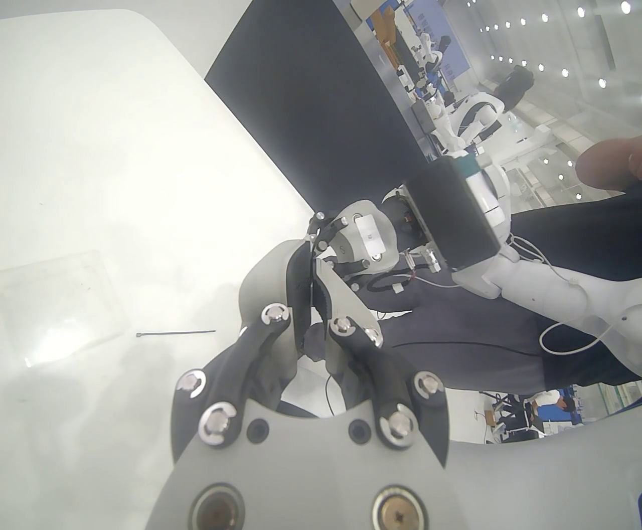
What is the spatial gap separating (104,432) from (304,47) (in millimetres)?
850

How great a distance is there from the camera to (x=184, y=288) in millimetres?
337

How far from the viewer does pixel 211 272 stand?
1.231 ft

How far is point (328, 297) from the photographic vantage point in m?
0.105

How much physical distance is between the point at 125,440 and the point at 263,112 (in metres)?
0.834

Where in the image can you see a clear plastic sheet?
(54, 305)

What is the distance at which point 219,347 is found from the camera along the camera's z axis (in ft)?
1.140

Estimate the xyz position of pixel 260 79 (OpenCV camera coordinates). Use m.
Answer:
(-0.152, -0.542, 0.682)

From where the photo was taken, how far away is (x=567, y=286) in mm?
357

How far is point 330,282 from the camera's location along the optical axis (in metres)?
0.114

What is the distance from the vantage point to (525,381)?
451 mm

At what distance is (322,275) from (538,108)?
8.483m

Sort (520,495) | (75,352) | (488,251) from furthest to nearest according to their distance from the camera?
(520,495) → (75,352) → (488,251)

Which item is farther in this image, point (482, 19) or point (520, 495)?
point (482, 19)

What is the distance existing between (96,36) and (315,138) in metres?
0.542

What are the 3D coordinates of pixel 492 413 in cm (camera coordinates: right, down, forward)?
(282.0, 233.3, 356.3)

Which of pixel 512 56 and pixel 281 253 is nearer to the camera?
pixel 281 253

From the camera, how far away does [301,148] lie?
0.777 m
